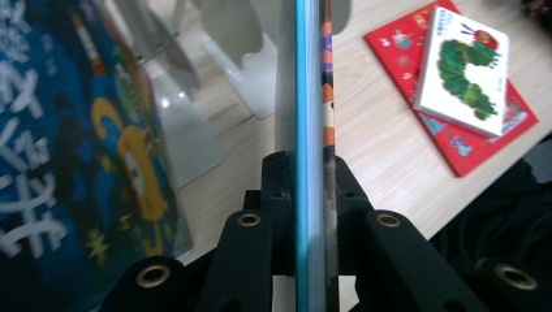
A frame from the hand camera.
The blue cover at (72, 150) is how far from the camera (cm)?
about 13.9 cm
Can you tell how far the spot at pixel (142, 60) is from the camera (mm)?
about 328 mm
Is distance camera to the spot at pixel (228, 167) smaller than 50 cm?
yes
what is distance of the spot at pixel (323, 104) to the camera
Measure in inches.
about 3.2 in
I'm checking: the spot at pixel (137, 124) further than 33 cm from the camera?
no
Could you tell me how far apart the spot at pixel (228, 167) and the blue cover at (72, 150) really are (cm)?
about 21.4 cm
